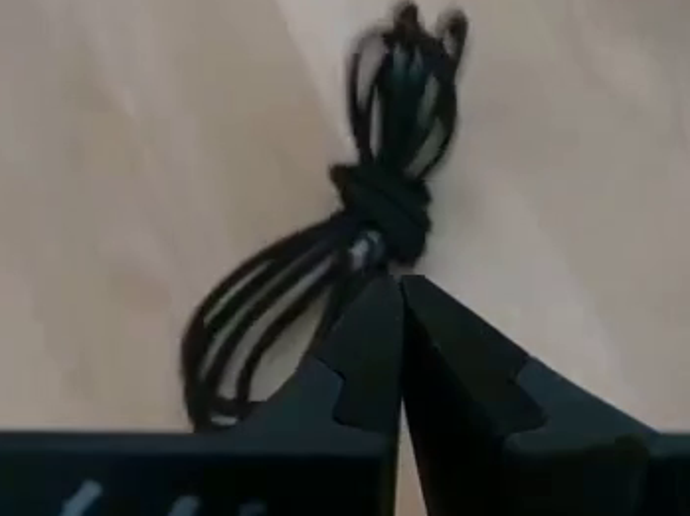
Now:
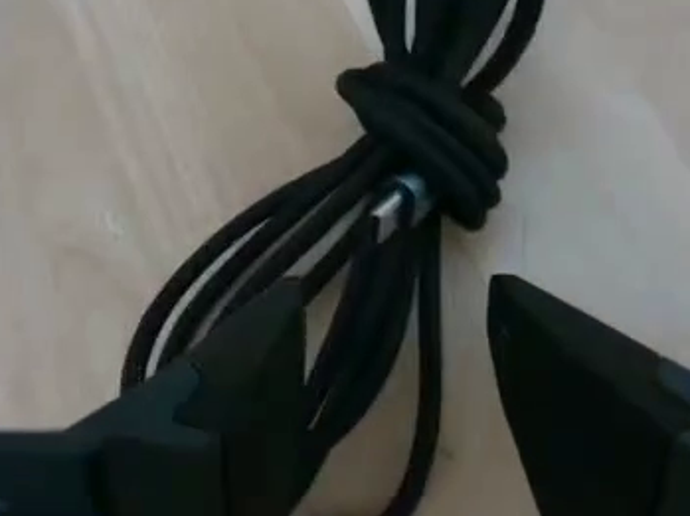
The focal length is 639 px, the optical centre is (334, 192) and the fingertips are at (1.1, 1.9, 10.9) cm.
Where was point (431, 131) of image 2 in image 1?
[387, 206]
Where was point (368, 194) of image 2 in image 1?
[344, 244]
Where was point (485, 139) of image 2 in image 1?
[418, 211]
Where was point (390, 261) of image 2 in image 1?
[356, 283]
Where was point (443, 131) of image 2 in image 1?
[394, 206]
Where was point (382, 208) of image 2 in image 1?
[356, 248]
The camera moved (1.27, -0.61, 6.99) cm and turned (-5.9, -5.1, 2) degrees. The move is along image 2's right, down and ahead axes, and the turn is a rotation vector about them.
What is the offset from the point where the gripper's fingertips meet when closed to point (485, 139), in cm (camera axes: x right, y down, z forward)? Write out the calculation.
Match in image 1: (418, 211)
Lens distortion: small
Without the rotation = (418, 211) rotated by (5.9, 5.1, -2) degrees = (476, 141)
Shift in x = 476 - 485 = -9 px, too small to triangulate
Depth ≈ 11.3 cm
Right of the camera = (x - centre x) · depth / focal length = (485 - 334) · 11.3 / 639 = 2.7 cm
Down from the camera = (y - centre y) · depth / focal length = (139 - 192) · 11.3 / 639 = -0.9 cm
From the fingertips = (right, down, depth) - fingertips = (2.7, -0.9, 11.3) - (1.1, 1.9, 10.9) = (1.6, -2.8, 0.4) cm
Between the fingers? no
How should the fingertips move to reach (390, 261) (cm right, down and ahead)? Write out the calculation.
Match in image 1: (356, 283)
Lens distortion: small
Without the rotation = (356, 283) rotated by (5.9, 5.1, -2) degrees = (415, 215)
Shift in y = 215 - 261 = -46 px
Pixels from centre = 215 - 192 = 23 px
Depth = (focal length · move down - pixels from centre · move ahead) / shift = (639 · (-0.61) - 23 · 6.99) / (-46) = (-389.79 - 160.77) / (-46) = -550.56 / (-46) = 12.0 cm
Right of the camera = (x - centre x) · depth / focal length = (390 - 334) · 12.0 / 639 = 1.1 cm
Down from the camera = (y - centre y) · depth / focal length = (261 - 192) · 12.0 / 639 = 1.3 cm
From the fingertips = (right, down, depth) - fingertips = (1.1, 1.3, 12.0) - (1.1, 1.9, 10.9) = (0.0, -0.6, 1.1) cm
Between the fingers? maybe
